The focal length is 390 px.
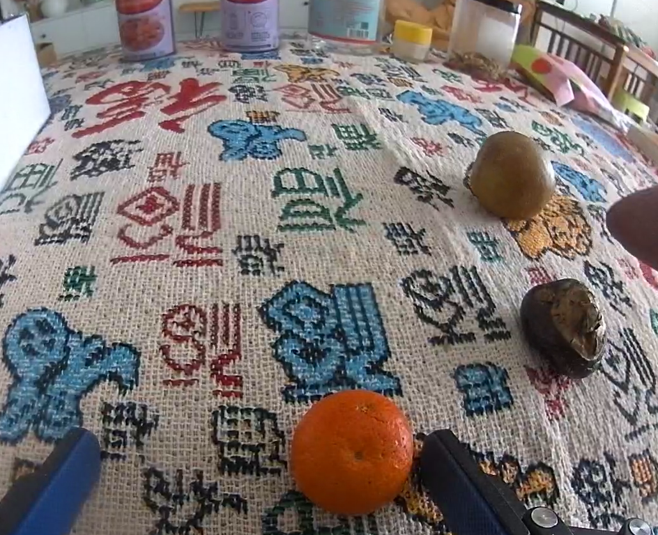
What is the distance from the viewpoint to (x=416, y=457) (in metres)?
0.110

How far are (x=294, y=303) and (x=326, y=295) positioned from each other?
0.52 inches

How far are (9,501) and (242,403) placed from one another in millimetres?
76

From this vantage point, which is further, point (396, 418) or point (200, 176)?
point (200, 176)

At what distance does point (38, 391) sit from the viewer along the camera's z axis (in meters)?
0.104

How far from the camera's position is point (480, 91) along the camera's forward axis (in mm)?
395

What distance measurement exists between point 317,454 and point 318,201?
0.433 feet

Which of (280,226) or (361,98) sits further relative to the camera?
(361,98)

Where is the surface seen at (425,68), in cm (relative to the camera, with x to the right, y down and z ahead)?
(12.1, -23.5, 41.6)

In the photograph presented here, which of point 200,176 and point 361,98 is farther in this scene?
point 361,98

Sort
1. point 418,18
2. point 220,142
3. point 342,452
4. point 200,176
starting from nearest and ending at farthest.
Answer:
point 342,452, point 200,176, point 220,142, point 418,18

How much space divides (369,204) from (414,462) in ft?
0.416

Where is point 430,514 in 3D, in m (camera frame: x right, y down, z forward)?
(0.033, 0.071, 0.098)

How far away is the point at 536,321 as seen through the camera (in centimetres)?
14.1

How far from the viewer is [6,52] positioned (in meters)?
0.172

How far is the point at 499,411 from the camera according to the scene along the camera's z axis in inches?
4.93

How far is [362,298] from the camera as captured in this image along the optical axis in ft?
0.502

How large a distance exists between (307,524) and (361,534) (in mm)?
16

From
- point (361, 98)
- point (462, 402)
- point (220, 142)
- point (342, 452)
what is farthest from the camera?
point (361, 98)

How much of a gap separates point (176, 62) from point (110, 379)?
353 mm

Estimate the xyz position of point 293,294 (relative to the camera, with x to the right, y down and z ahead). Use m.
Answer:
(-0.013, 0.010, 0.150)

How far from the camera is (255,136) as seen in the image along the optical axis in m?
0.236

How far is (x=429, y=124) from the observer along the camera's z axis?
0.287m
